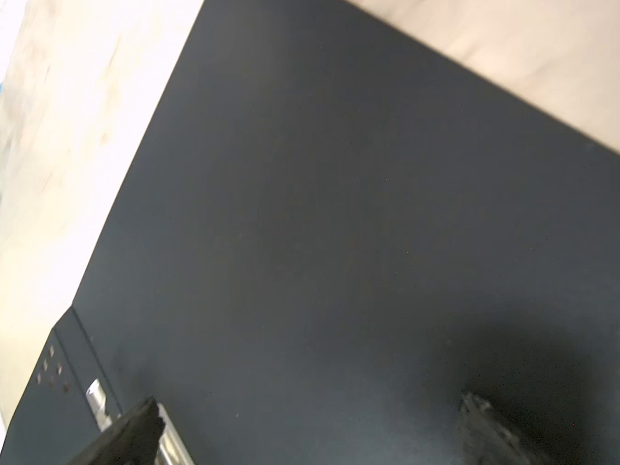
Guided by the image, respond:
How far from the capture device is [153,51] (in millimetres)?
180

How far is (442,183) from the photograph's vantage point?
0.098m

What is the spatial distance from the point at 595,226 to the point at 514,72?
4.7 centimetres

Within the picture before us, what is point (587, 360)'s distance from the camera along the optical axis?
7.8 cm

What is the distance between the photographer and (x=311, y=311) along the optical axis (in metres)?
0.116

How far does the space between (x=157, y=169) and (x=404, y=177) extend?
0.130 m

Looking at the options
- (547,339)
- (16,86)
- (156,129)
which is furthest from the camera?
(16,86)

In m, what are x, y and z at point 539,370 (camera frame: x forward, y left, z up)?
(0.083, -0.062, -0.035)

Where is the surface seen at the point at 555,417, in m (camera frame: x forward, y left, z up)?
(0.081, -0.065, -0.046)

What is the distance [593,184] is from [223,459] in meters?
0.160

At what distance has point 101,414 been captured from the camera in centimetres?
17.9

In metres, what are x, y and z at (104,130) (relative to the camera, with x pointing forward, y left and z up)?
(0.202, 0.132, 0.061)

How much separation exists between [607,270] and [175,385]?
16.9 cm

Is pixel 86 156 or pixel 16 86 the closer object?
pixel 86 156

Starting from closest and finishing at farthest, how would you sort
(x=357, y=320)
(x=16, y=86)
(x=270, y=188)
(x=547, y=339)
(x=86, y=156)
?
1. (x=547, y=339)
2. (x=357, y=320)
3. (x=270, y=188)
4. (x=86, y=156)
5. (x=16, y=86)

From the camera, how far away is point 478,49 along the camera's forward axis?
0.097m

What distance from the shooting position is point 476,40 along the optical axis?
0.322ft

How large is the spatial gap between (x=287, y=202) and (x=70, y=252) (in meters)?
0.180

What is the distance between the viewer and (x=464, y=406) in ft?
0.297

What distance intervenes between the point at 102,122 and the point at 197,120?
0.313 ft

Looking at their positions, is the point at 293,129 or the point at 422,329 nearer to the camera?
the point at 422,329

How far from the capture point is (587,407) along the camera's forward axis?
78 millimetres

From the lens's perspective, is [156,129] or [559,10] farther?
[156,129]
